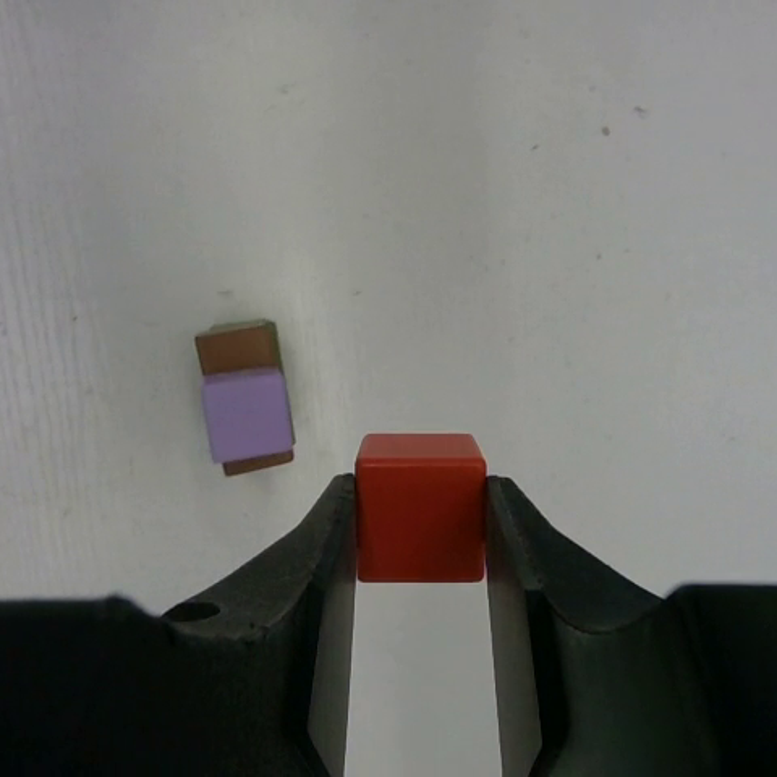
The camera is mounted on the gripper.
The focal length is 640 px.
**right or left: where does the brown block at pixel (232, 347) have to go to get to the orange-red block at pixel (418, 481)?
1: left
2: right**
2

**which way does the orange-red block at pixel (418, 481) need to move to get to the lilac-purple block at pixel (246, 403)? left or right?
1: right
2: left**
2

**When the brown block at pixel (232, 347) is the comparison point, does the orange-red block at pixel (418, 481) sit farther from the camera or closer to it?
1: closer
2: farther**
1

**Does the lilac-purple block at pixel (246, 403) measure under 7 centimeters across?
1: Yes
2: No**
1

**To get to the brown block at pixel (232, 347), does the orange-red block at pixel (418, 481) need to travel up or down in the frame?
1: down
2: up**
2

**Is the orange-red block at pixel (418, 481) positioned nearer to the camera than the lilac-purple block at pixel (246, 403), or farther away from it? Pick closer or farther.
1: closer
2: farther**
1

